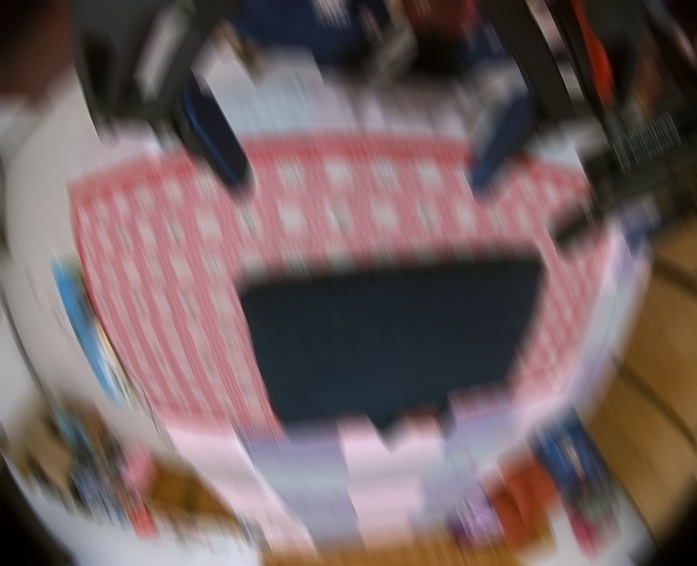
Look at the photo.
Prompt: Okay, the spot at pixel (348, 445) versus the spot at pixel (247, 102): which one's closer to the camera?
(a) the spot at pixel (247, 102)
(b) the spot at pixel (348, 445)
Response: a

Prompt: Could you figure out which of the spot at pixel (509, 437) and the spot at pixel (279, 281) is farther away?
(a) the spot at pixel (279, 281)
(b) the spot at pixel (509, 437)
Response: b

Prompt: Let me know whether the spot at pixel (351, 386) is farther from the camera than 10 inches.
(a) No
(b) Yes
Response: b

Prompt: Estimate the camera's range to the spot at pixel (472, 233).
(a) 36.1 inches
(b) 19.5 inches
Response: b

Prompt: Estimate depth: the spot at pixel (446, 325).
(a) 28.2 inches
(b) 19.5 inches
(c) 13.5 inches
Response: b

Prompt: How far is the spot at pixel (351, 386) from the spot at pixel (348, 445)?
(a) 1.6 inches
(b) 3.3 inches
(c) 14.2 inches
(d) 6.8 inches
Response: c

